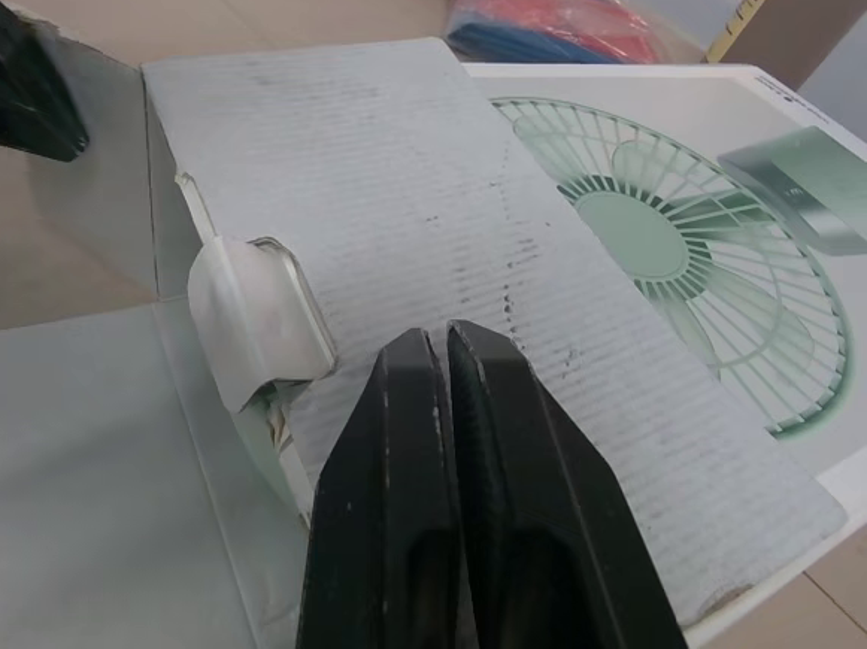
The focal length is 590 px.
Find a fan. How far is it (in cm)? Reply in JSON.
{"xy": [739, 290], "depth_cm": 13.2}
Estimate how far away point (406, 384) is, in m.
0.079
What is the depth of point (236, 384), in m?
0.100
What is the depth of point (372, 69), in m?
0.155
